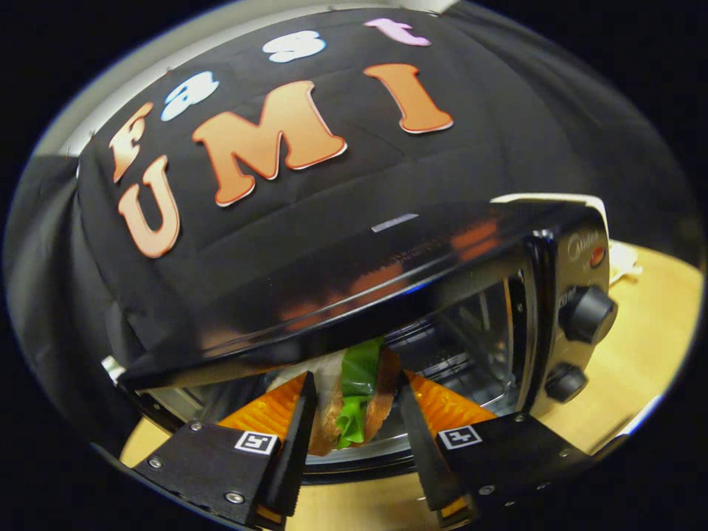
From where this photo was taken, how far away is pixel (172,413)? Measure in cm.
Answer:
roughly 10.1 centimetres
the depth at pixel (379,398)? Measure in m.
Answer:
roughly 0.108 metres
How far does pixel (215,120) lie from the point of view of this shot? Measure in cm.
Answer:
roughly 44.3 centimetres
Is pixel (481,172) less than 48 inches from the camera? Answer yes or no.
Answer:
yes
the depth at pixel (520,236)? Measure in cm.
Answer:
roughly 7.6 centimetres
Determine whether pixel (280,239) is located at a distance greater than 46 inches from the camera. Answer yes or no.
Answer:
no
